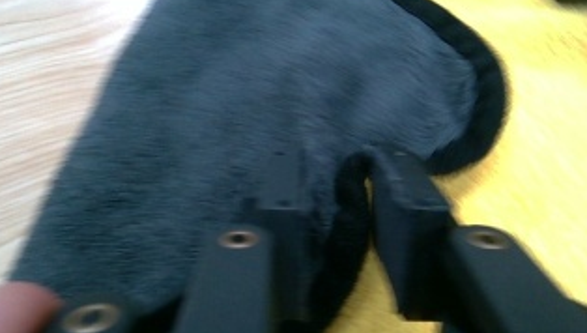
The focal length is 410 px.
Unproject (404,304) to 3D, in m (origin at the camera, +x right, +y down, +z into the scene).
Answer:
(0.022, 0.027, 0.080)

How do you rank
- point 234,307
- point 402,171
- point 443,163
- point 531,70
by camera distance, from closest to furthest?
point 234,307 → point 402,171 → point 443,163 → point 531,70

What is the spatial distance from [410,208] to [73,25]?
0.15m

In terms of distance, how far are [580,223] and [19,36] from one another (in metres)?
0.21

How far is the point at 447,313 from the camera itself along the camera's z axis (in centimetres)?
7.3

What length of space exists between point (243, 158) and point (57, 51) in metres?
0.10

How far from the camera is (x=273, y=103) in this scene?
12.2 centimetres

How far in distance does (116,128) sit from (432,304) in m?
0.09

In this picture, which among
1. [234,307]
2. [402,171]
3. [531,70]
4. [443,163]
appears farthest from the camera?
[531,70]

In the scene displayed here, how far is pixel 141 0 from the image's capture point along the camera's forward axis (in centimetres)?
16.6

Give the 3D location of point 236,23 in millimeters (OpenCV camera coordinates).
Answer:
(-20, -51, 145)

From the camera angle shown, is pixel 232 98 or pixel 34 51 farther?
pixel 34 51

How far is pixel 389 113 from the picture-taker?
0.12 metres

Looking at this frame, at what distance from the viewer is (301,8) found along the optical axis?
0.491 feet

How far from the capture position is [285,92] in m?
0.12

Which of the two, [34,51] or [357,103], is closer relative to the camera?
[357,103]

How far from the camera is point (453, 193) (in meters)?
0.11

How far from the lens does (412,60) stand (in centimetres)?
13.2

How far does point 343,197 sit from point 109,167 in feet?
0.20

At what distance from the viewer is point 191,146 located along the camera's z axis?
0.11 metres

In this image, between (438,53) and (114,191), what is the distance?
4.22 inches

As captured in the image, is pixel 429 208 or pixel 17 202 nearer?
pixel 429 208

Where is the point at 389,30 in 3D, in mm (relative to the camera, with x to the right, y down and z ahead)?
(34, -47, 142)
